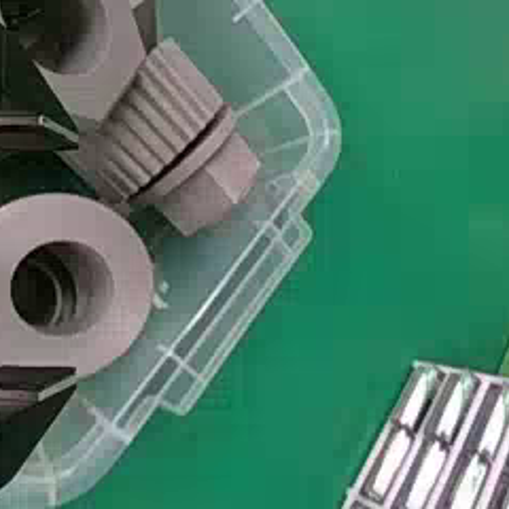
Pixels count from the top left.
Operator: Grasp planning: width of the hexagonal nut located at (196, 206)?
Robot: 0.032 m, roughly.
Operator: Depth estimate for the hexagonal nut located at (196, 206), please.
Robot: 0.306 m.
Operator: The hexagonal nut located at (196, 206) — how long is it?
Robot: Maybe 0.075 m.
